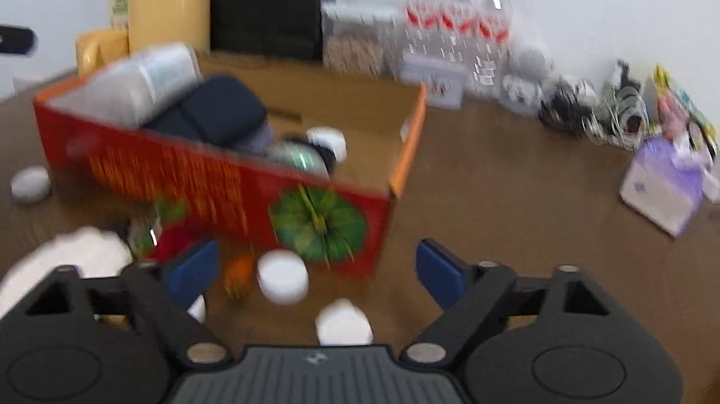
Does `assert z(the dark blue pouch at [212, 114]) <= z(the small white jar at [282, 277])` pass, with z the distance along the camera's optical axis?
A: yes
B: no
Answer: B
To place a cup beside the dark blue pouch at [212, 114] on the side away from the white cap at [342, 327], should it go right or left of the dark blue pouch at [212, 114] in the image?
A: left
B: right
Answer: A
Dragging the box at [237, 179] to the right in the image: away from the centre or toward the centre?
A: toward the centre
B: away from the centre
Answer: A
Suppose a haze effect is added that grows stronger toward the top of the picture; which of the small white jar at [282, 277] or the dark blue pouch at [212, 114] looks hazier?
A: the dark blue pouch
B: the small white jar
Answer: A
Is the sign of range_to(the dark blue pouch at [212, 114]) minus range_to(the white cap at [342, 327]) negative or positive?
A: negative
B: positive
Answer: B
